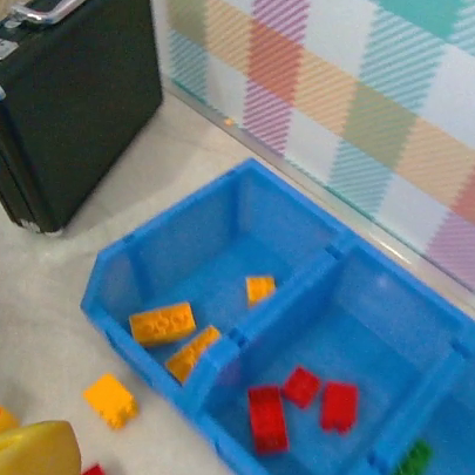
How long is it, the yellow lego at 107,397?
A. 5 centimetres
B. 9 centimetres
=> A
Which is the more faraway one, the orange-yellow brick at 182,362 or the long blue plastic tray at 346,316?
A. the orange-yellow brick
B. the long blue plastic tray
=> B
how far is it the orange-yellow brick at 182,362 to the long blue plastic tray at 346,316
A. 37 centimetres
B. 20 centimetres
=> B
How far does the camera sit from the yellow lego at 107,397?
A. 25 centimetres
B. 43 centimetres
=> B
